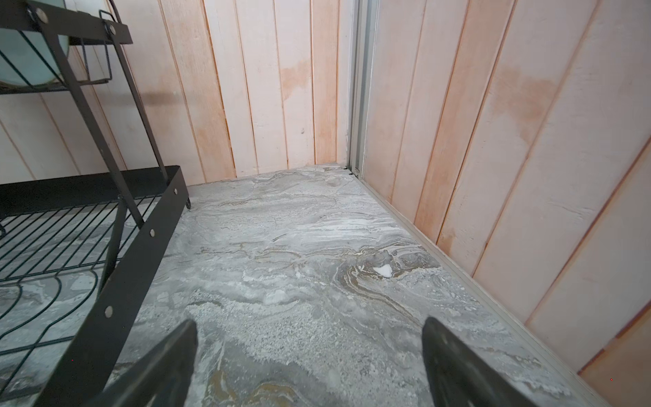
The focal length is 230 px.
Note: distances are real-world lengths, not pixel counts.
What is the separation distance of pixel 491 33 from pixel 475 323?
288 mm

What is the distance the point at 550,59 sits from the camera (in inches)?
8.93

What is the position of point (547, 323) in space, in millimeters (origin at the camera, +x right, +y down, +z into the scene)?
(231, 117, 263)

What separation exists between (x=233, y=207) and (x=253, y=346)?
23.4 cm

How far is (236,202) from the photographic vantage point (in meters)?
0.402

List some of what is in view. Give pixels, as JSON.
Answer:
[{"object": "pale green plate", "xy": [26, 57]}]

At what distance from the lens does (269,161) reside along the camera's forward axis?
0.518 metres

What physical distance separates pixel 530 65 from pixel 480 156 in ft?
0.309

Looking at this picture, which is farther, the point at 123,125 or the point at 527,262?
the point at 123,125

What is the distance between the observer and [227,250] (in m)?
0.302

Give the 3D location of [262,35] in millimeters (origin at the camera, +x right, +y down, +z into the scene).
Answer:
(-118, -292, 414)

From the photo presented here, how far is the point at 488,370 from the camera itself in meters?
0.070

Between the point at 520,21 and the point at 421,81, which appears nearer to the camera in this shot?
the point at 520,21

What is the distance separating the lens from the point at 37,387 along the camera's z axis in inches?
6.58

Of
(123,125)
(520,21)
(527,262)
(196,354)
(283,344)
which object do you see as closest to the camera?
(196,354)

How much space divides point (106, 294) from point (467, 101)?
0.419m

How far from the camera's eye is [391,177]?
47.1 cm

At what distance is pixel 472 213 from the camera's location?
32.3cm
